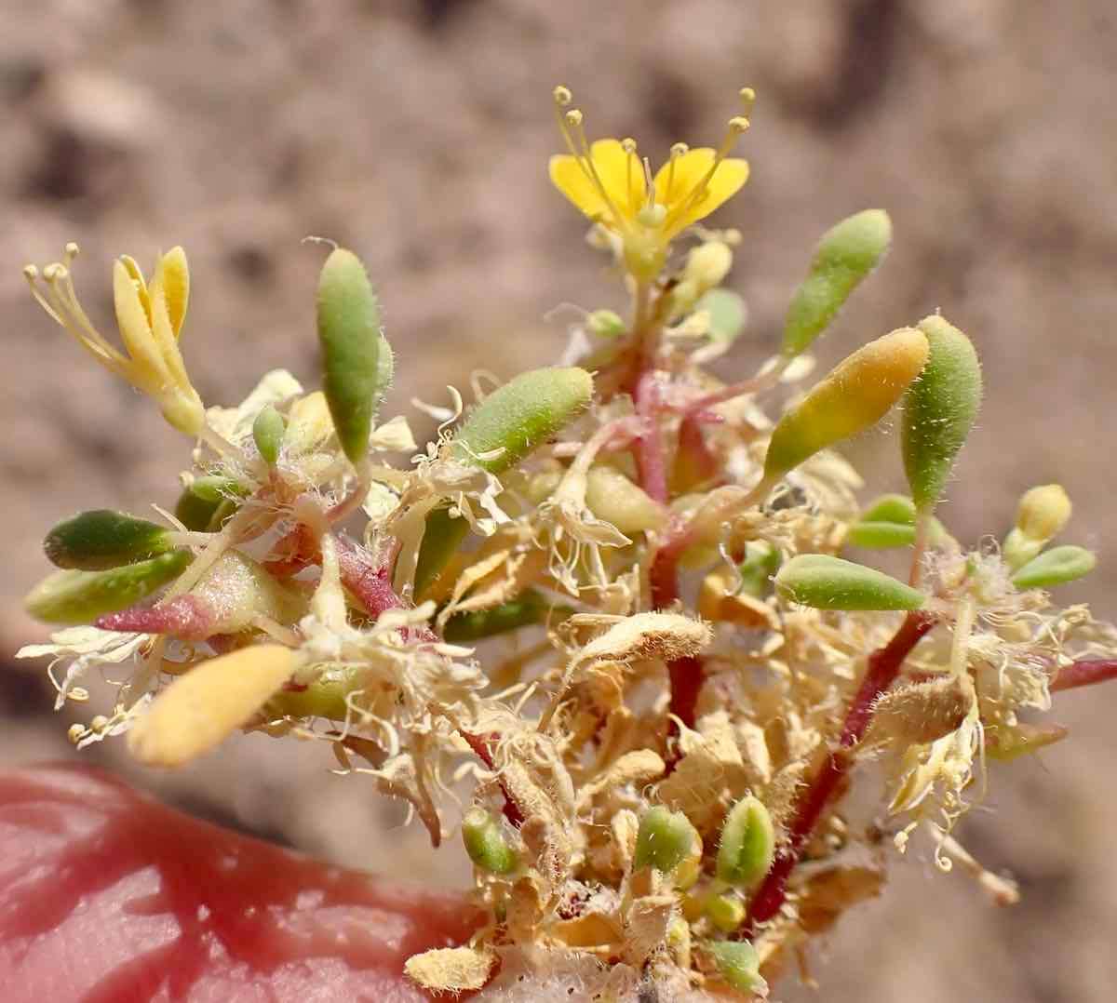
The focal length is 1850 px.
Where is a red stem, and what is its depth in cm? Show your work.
Location: (834, 765)
Edge pixels: (745, 935), (917, 611)
Apparent span = √((917 − 745)² + (935 − 611)²) = 367 px
Actual span ≈ 1.3 cm
Depth = focal length × actual span ÷ apparent span = 1850 × 1.3 ÷ 367 = 6.6 cm
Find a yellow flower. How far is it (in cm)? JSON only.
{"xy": [641, 193], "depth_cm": 6.9}
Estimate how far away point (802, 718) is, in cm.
7.1
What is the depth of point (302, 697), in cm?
6.2
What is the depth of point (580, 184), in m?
0.069
